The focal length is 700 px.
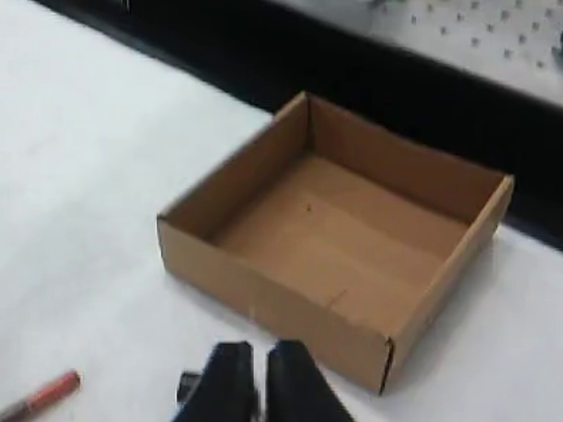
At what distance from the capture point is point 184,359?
1.181 feet

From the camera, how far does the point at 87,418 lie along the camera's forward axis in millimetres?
336

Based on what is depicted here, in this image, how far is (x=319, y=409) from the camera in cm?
9.6

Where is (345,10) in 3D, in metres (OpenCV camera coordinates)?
(0.047, -0.146, 0.513)

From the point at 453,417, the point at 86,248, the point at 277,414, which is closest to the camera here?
the point at 277,414

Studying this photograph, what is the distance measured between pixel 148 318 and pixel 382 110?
0.24 metres

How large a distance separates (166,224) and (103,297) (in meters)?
0.06

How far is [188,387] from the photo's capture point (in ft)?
1.11

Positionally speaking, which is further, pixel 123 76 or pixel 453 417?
pixel 123 76

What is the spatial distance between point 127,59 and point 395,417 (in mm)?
354

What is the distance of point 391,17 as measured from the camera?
505 mm

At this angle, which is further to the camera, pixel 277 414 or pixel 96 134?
pixel 96 134

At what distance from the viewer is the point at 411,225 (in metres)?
0.43

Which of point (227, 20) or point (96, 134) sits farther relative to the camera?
point (227, 20)

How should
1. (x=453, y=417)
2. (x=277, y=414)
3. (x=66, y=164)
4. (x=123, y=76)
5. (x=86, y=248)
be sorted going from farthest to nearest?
(x=123, y=76) → (x=66, y=164) → (x=86, y=248) → (x=453, y=417) → (x=277, y=414)

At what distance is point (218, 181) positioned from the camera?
39.6 cm

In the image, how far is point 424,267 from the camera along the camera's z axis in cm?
40.7

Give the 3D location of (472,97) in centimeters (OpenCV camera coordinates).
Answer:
(12.6, -7.5, 46.9)

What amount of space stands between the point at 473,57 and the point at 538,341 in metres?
0.20

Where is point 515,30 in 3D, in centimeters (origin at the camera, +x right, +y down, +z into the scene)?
(16.2, -12.6, 49.7)

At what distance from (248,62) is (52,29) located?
0.17 m

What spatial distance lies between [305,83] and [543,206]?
0.649ft

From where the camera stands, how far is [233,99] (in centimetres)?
52.3
